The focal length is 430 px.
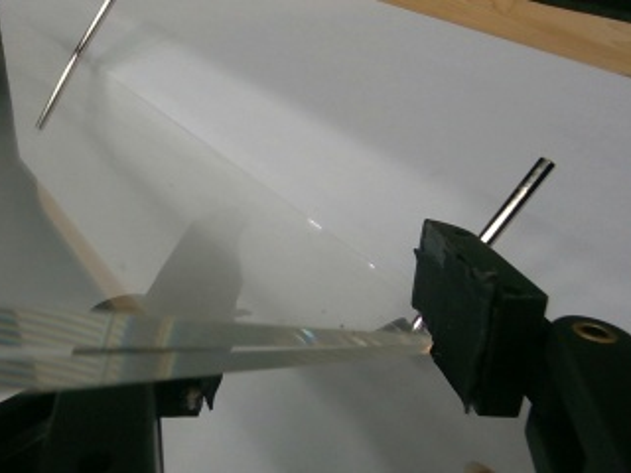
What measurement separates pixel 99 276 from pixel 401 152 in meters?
0.159

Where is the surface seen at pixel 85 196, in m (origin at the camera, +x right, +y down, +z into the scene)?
(-0.125, -0.022, 0.223)

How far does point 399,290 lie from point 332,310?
2.8 centimetres

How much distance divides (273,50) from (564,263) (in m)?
0.229

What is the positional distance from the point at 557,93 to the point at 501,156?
0.061 m

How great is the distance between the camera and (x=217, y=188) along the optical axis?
21.8 cm

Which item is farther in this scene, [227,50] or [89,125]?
[227,50]

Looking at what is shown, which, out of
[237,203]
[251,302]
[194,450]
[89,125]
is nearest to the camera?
[194,450]

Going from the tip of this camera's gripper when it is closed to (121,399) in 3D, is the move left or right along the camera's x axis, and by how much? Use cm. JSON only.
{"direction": "left", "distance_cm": 2.5}

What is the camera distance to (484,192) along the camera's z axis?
0.668 feet

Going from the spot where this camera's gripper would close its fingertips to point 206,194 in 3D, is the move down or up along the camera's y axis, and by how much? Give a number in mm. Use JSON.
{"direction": "up", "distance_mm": 30}

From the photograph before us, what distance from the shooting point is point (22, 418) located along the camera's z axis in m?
0.057

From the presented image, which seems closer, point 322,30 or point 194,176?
point 194,176

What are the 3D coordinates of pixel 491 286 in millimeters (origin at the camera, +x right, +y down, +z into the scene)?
(30, 9, 76)

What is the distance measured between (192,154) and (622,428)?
0.730 ft

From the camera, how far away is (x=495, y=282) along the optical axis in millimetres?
77

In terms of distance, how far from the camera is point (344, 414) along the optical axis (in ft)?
0.481

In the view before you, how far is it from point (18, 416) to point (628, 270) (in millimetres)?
200

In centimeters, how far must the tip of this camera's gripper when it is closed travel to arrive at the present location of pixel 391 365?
6.3

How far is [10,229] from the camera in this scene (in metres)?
0.212

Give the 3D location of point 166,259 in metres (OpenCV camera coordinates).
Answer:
(-0.069, 0.010, 0.192)

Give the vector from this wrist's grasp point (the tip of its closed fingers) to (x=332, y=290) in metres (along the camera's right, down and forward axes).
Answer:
(0.007, 0.014, 0.064)

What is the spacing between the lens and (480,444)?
140mm

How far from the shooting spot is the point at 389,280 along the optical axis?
178 millimetres

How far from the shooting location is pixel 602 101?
0.774 feet

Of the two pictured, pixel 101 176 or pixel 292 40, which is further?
pixel 292 40

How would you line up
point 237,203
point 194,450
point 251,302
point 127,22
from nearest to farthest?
1. point 194,450
2. point 251,302
3. point 237,203
4. point 127,22
